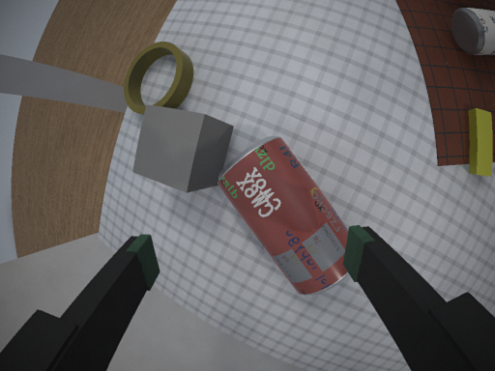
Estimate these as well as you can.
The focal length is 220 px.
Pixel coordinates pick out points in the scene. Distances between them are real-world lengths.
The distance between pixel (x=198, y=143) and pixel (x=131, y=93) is 15 cm.
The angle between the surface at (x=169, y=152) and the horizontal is 0 deg.
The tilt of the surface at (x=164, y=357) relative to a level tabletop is 90 deg.
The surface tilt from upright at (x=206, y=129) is 1 deg.
